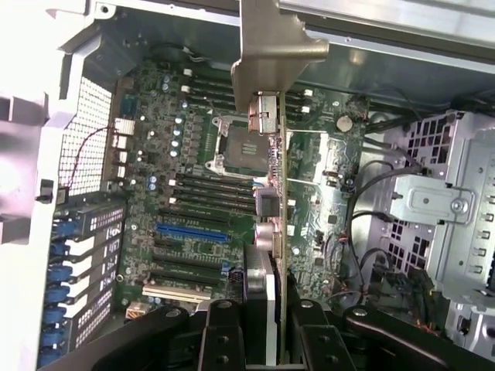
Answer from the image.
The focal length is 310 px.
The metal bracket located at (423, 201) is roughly 4.7 cm across.
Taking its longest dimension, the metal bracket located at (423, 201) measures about 8.3 cm.
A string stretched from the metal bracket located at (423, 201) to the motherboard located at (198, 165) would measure 25.8 cm.
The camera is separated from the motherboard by 38.4 cm.
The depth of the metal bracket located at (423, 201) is 31.3 cm.
